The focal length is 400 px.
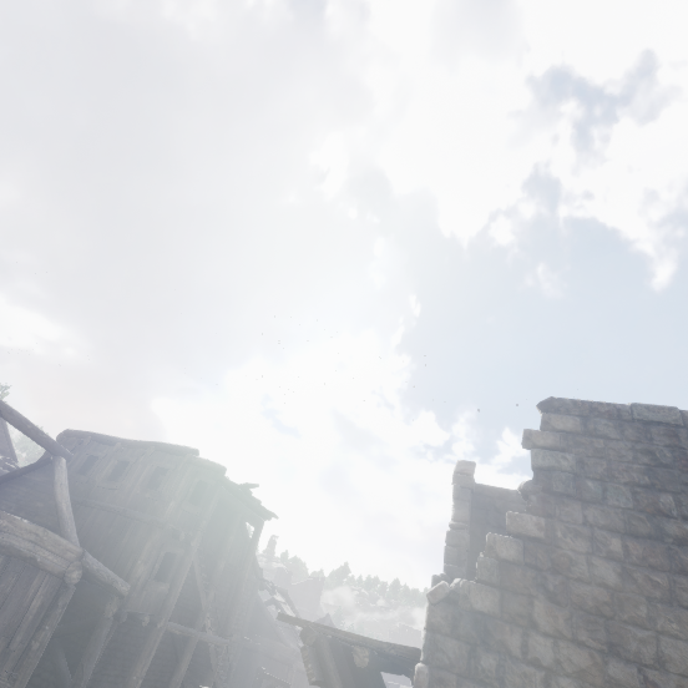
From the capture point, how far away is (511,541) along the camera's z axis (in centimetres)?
692

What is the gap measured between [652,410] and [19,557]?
1524 cm

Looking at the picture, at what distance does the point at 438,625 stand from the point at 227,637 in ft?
53.6

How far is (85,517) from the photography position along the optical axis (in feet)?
53.2

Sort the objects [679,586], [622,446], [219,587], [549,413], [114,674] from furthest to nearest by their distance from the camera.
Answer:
[219,587] → [114,674] → [549,413] → [622,446] → [679,586]

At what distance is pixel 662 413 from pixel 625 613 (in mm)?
3586

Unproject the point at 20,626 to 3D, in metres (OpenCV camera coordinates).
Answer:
(-8.46, 7.36, 10.34)

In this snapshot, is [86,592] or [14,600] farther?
[86,592]

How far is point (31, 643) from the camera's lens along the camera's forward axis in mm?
10626

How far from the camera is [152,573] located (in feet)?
48.2

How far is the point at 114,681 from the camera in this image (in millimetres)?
15532

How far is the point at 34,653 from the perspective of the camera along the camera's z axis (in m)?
10.6

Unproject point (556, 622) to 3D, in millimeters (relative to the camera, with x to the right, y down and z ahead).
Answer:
(3139, 4145, 6205)

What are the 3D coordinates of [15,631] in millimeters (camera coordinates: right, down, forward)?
(-8531, 7439, 10265)

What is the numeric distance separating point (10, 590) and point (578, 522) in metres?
13.4

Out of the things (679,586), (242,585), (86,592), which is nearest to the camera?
(679,586)

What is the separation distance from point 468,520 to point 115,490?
14337 millimetres

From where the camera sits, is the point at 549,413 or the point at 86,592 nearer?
the point at 549,413

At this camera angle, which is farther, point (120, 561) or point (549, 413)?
point (120, 561)

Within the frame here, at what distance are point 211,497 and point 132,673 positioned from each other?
607 cm

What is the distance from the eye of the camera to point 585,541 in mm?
6749

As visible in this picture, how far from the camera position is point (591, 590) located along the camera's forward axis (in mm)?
6351

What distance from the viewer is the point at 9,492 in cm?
1478
